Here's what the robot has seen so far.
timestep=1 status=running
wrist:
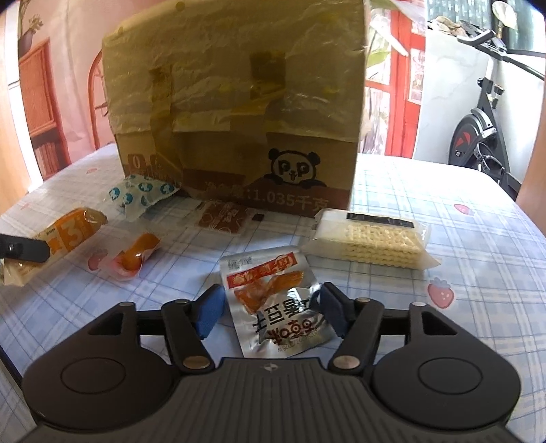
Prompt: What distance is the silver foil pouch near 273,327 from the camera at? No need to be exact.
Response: 14 cm

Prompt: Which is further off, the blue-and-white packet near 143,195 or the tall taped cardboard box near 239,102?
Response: the blue-and-white packet

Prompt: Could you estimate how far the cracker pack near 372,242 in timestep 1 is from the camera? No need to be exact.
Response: 18 cm

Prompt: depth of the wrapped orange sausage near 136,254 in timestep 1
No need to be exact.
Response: 19 cm

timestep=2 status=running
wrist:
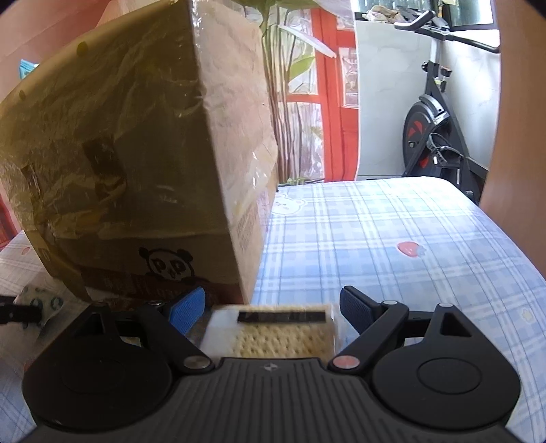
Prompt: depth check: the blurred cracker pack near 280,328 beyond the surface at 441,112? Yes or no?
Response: no

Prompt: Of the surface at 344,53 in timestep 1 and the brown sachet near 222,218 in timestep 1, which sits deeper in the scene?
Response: the brown sachet near 222,218 in timestep 1

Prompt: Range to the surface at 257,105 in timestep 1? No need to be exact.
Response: 18 cm

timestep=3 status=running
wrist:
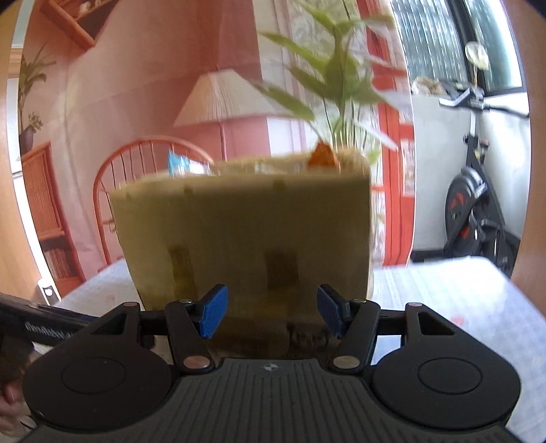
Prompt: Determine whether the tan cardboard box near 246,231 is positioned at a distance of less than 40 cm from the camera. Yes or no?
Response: yes

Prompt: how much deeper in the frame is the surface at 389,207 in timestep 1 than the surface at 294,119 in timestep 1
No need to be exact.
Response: 6 cm

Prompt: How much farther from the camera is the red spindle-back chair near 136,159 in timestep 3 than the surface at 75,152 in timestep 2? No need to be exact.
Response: 44 cm

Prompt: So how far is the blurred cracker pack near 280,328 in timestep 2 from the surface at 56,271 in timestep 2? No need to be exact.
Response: 26 cm

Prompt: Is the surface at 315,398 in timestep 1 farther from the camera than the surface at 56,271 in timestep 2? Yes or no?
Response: no

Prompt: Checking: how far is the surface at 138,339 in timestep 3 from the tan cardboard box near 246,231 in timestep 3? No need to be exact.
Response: 15 cm

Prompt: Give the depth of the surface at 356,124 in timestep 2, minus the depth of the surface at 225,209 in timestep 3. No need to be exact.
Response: 33 cm

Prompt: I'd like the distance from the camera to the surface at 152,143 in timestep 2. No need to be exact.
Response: 12 cm

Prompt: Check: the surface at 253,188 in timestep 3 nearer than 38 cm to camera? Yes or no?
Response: yes

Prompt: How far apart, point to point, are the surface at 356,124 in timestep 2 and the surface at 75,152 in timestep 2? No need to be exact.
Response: 57 cm

